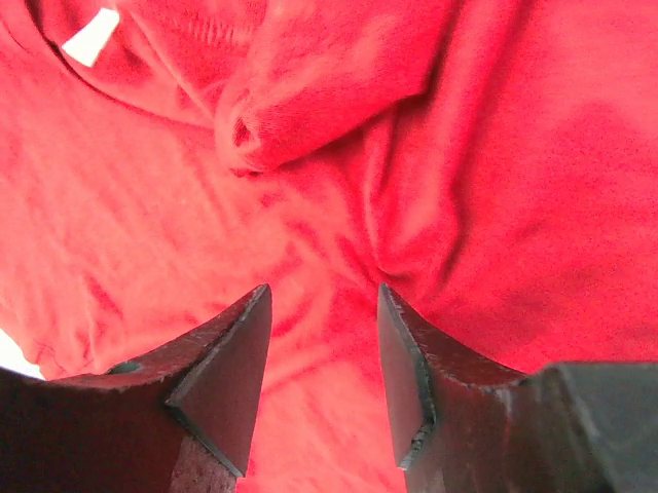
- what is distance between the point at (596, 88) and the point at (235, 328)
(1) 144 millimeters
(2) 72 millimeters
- (1) 144 millimeters
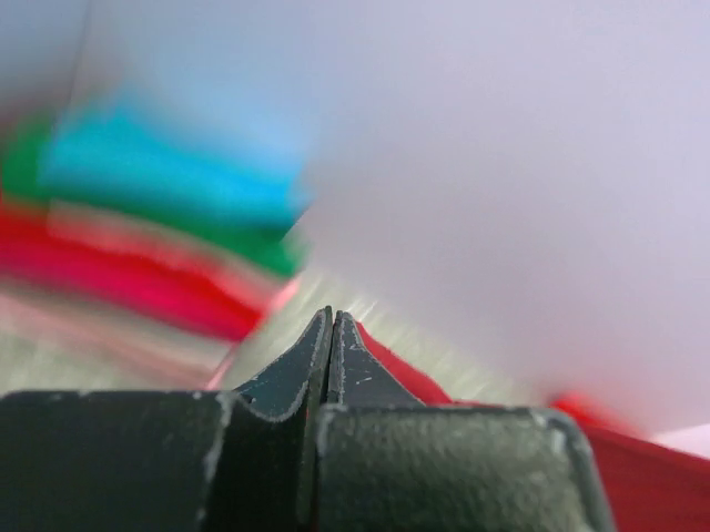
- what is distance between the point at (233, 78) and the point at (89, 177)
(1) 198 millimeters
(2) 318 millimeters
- (1) 198 millimeters
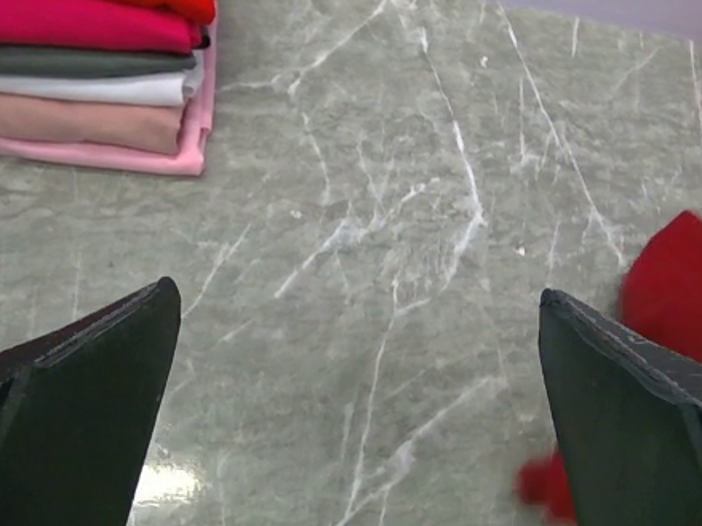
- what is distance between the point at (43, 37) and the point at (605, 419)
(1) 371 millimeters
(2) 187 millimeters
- (1) 371 millimeters
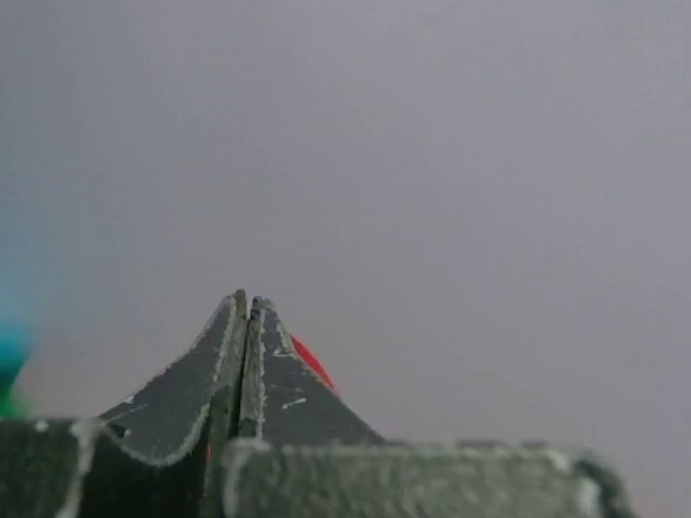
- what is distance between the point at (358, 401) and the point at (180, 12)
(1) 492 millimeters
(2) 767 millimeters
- (1) 492 millimeters
